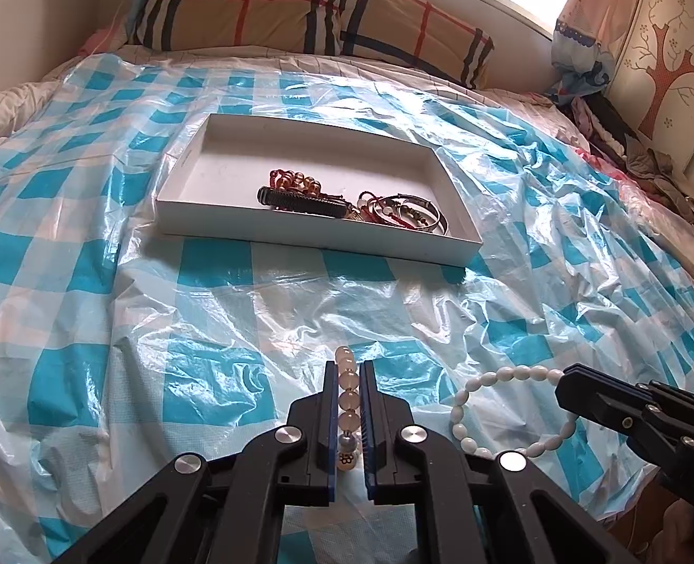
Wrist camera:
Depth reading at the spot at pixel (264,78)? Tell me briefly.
The camera is 24 in from the spot at pixel (264,78).
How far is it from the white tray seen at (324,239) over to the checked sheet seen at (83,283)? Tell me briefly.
Best guess: 8 in.
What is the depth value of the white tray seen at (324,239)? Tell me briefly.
10 in from the camera.
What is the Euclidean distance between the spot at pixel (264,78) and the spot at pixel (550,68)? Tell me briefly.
~51 in
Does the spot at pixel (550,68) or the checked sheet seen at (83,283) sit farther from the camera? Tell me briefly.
The spot at pixel (550,68) is further away.
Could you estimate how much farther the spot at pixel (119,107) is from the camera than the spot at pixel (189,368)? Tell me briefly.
9 in behind.
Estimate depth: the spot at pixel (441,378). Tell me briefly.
It's 8 in away.
